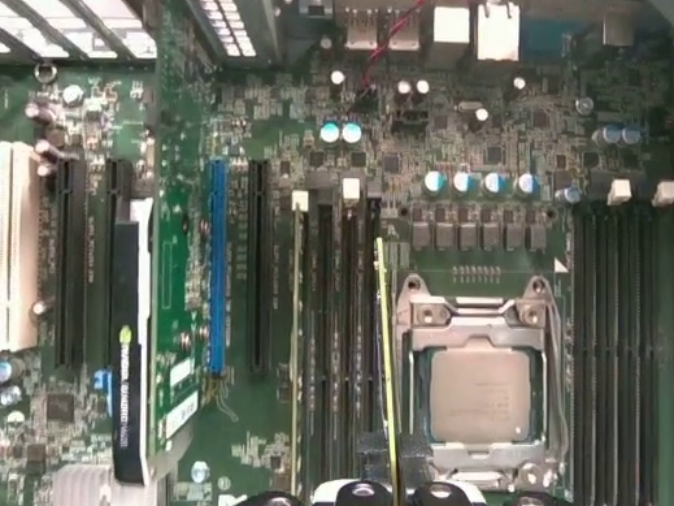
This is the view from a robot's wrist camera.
Q1. Tell me if the point at column 295, row 180 is beyond 10cm from the camera. Write 1 for yes and 0 for no.
A1. 1

Q2. What is the distance between the camera and the point at column 505, row 109, in cm? A rough figure will do. Just the number.
A2. 23

Q3. Point to a CPU socket, then give the depth in cm.
A3. column 481, row 388, 22cm

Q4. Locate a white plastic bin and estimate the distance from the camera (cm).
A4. not in view

